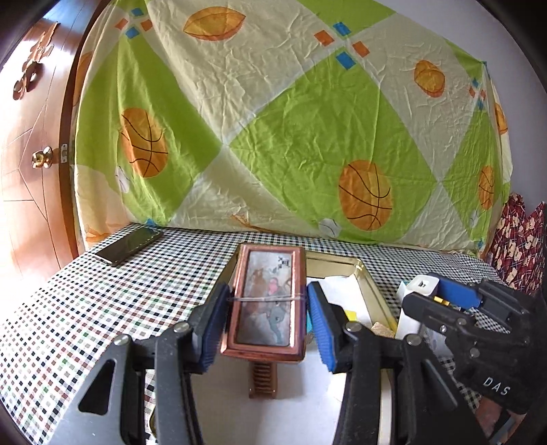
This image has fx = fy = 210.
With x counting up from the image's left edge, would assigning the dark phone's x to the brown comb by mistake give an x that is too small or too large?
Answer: too small
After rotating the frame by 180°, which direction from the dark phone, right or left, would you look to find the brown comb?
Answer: left
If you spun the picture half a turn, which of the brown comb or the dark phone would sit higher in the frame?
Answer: the brown comb
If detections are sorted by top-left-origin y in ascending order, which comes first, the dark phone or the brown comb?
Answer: the dark phone
